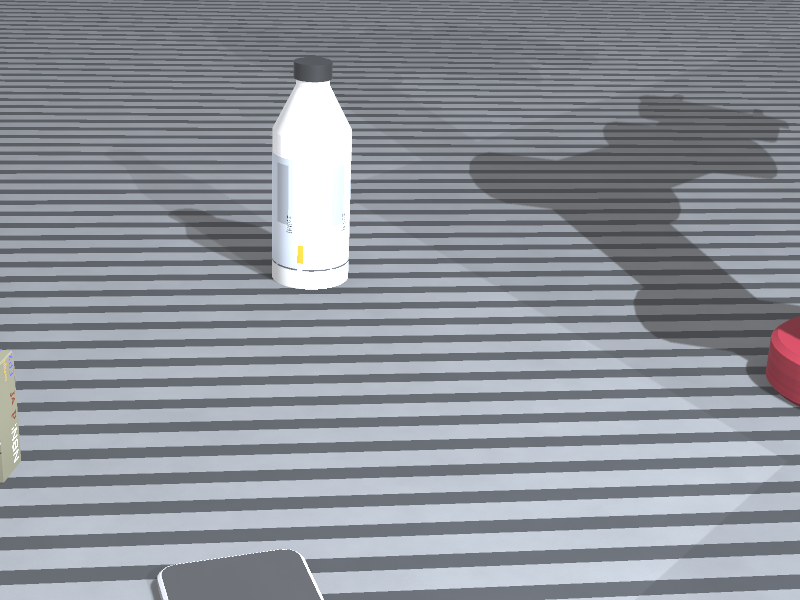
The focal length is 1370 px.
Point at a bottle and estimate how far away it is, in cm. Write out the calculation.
Position in the image: (311, 182)
Edge pixels: (312, 57), (312, 288)
Size in pixels = 288 − 57 = 231 px
Real size ≈ 18.1 cm
Depth = focal length × real size / size in pixels = 1370 × 18.1 / 231 = 107.3 cm
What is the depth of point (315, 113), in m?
1.04
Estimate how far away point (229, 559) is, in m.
0.71
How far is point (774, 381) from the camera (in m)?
0.94
